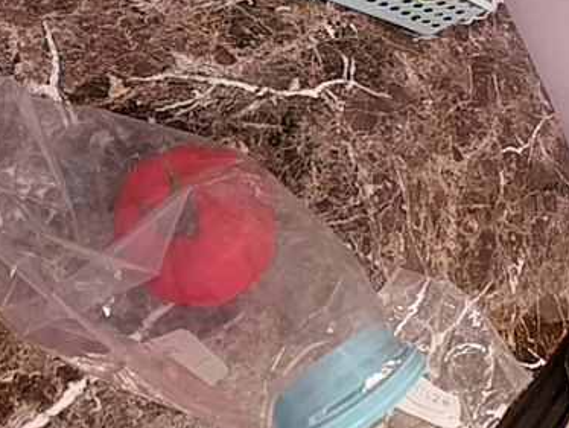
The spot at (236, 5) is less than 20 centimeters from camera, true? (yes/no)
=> no
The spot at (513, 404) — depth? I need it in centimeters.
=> 44.0 centimeters or so.
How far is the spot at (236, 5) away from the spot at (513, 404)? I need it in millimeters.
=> 425 millimeters
